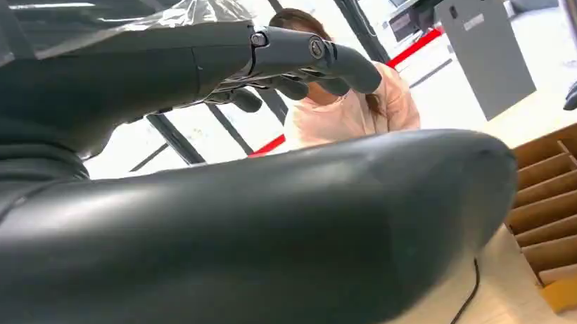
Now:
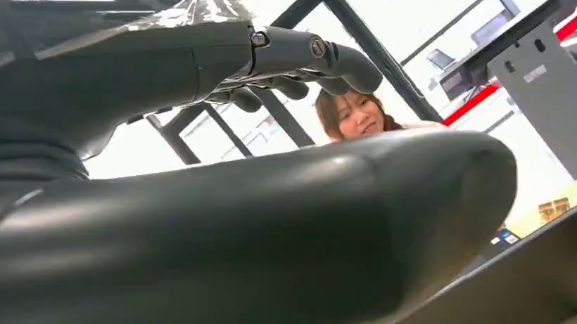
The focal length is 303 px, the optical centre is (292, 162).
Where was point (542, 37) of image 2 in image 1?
out of view
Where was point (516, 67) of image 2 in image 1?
[458, 13]
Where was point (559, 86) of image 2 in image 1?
[491, 37]
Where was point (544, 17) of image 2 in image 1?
out of view
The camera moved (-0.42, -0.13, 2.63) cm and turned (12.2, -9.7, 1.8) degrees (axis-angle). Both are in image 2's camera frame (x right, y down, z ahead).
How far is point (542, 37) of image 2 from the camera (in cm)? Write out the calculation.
Same point in image 1: out of view, so can't triangulate
Depth by eye: about 104.1 cm
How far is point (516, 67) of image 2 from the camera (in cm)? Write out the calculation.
Same point in image 1: (458, 13)
Lens distortion: small
Corrected for the turn = (458, 13) rotated by (-12.2, 9.7, -1.8) degrees = (510, 69)
Parallax in x = 510 - 516 = -6 px, too small to triangulate
Depth by eye: about 108.4 cm
